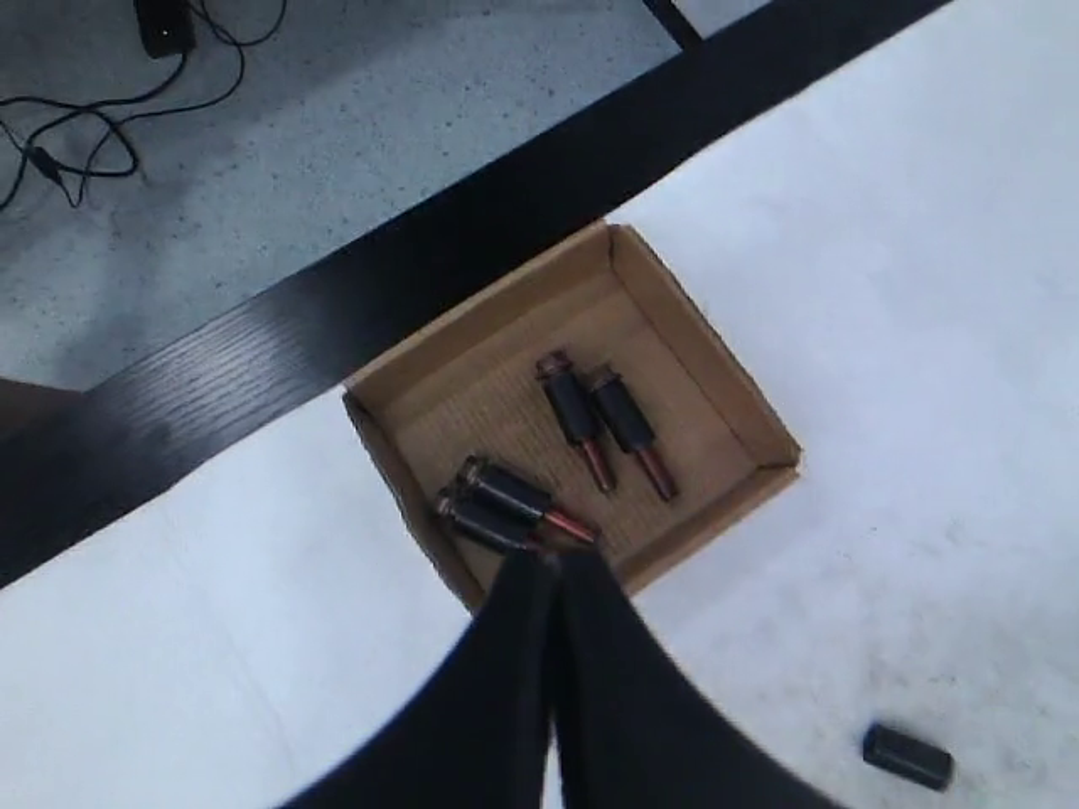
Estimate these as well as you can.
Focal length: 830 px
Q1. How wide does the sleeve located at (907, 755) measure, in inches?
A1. 0.7

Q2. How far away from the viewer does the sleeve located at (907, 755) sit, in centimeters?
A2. 36.6

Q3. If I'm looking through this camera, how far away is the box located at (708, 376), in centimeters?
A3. 40.8

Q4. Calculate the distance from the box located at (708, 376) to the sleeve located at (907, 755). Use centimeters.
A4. 18.7

